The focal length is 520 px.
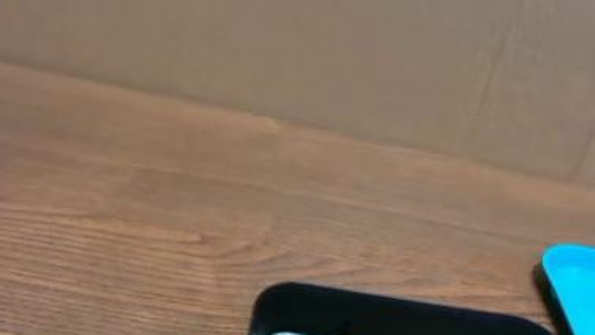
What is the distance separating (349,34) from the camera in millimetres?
575

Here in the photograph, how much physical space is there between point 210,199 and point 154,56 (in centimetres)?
24.0

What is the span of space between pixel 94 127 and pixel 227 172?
0.14 meters

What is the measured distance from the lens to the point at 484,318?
31.0cm

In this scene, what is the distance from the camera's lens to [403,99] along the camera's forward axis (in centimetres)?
59.8

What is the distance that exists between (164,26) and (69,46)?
0.11 metres

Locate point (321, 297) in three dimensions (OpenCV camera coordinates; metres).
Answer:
(0.015, 0.079, 0.308)

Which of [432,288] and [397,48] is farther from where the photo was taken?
[397,48]

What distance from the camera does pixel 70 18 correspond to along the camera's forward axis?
605 mm

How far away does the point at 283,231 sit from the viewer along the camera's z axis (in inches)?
16.68

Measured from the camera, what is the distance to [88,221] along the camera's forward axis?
0.40 meters

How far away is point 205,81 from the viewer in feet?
2.02

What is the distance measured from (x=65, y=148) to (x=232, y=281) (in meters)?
0.22

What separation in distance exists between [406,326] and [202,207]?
20.1 cm

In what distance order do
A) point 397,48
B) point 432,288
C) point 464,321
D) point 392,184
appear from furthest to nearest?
point 397,48
point 392,184
point 432,288
point 464,321

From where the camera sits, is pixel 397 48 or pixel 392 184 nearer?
pixel 392 184

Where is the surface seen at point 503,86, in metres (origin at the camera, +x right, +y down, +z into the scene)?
(0.238, -0.094, 0.578)

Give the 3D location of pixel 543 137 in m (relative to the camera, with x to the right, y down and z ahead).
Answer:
(0.296, -0.037, 0.596)

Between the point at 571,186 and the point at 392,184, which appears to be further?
the point at 571,186

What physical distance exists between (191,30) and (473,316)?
43.7 centimetres

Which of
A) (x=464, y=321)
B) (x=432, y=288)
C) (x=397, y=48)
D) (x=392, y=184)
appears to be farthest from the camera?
(x=397, y=48)

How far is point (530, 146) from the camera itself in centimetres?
60.3

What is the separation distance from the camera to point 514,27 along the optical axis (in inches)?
21.67
